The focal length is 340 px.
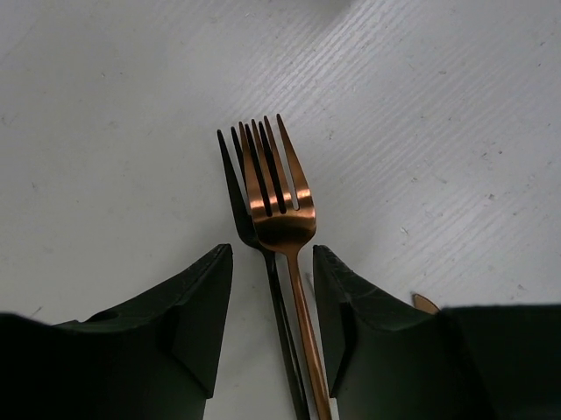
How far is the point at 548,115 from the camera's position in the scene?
0.511ft

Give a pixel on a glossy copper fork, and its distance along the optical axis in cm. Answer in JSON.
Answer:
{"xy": [283, 210], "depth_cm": 14.8}

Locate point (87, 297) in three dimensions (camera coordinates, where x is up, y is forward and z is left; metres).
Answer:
(-0.043, 0.177, 0.102)

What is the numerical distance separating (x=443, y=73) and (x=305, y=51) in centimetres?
6.3

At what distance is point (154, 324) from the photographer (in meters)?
0.066

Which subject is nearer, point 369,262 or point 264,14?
point 264,14

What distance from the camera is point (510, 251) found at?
0.168m

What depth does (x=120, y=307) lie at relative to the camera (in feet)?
0.268

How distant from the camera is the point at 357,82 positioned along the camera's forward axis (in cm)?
15.4

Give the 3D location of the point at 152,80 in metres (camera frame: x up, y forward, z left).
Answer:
(0.061, 0.156, 0.060)

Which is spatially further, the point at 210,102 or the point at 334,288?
the point at 210,102

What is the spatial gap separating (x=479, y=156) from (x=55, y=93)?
20.0cm

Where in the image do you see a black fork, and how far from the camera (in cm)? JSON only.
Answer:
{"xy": [233, 188], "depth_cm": 16.2}

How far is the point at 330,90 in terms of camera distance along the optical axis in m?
0.155

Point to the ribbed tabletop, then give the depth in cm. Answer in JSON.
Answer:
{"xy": [438, 131], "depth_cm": 15.8}

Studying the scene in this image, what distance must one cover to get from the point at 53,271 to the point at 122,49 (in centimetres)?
11.5

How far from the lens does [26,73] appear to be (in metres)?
0.156

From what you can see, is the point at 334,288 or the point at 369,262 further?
the point at 369,262

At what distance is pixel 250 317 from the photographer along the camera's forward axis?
6.96 inches

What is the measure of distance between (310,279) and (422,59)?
0.376 ft
